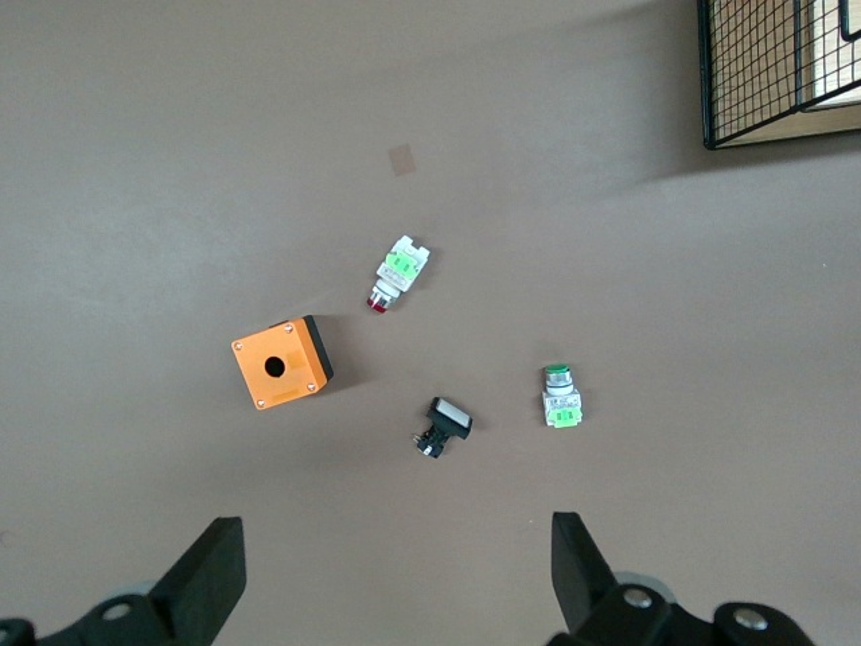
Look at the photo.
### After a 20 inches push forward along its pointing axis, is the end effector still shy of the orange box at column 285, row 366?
no

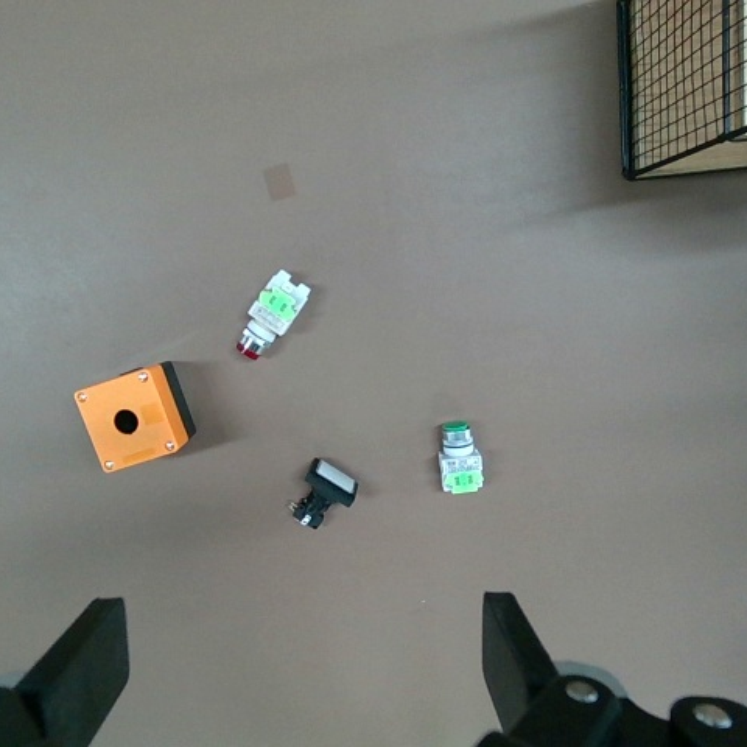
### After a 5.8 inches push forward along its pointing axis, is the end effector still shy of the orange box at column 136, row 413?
yes

